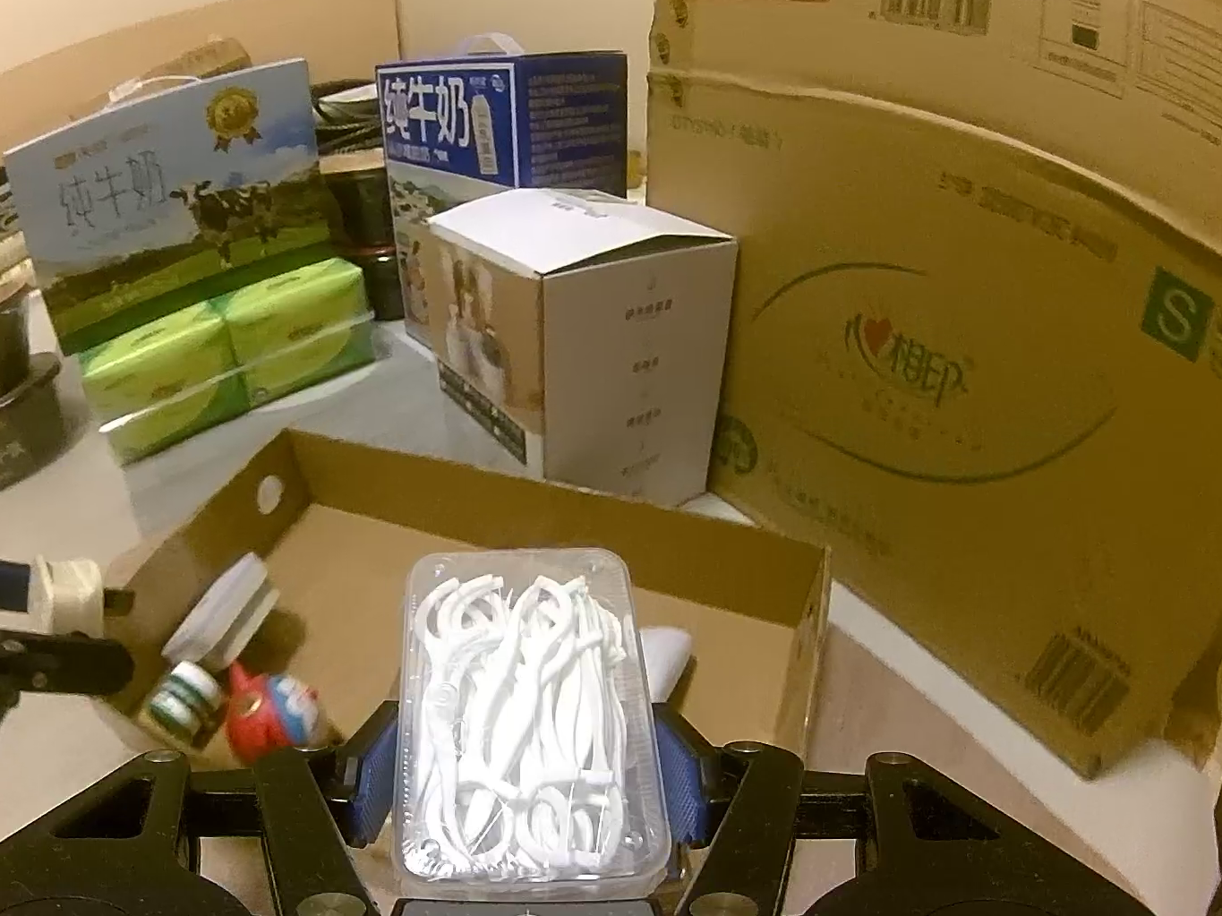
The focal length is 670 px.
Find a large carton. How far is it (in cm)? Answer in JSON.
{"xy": [575, 314], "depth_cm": 30.1}
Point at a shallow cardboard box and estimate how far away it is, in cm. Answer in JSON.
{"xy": [341, 536], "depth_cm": 42.4}
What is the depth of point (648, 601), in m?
0.375
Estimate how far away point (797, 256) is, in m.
0.303
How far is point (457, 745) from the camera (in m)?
0.123
